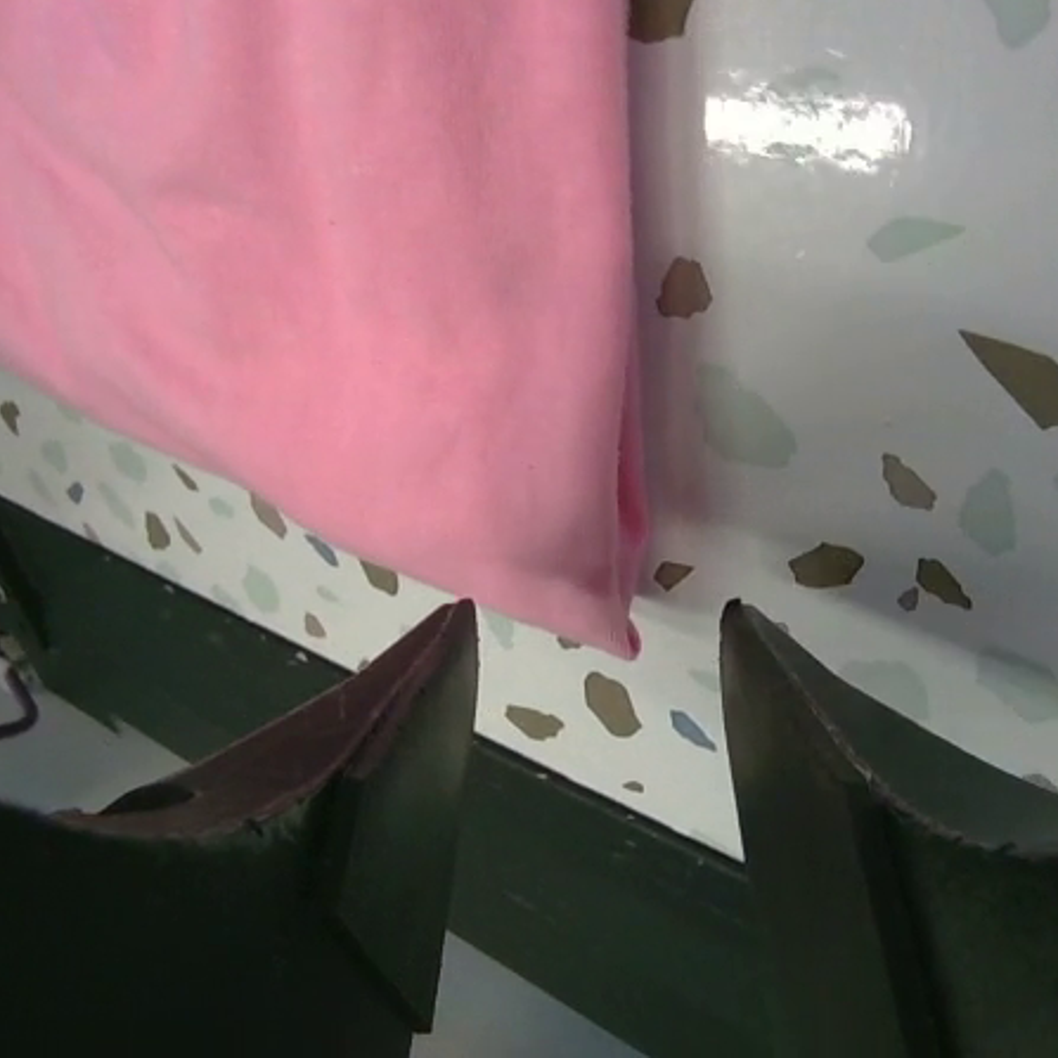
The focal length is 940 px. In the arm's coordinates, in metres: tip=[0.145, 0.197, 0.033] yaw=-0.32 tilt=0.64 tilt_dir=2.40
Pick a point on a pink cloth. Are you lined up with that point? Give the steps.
Pink cloth: pixel (273, 188)
Going straight down, the gripper lands at: (658, 555)
Gap right in the image ~ -0.067 m
Gap up in the image ~ 0.056 m
Image right, in the arm's axes = (cos(yaw), sin(yaw)) = (cos(-0.32), sin(-0.32)) = (0.949, -0.315)
Image up, in the arm's axes = (-sin(yaw), cos(yaw)) = (0.315, 0.949)
Move = gap right * image right + gap up * image up = -0.067 * (0.949, -0.315) + 0.056 * (0.315, 0.949) = (-0.046, 0.074) m
Target = tip + move = (0.145, 0.197) + (-0.046, 0.074) = (0.099, 0.271) m
Length of the move = sqrt((-0.046)**2 + 0.074**2) = 0.087 m
Lined up (within 0.02 m)? 0.087 >= 0.02, so no
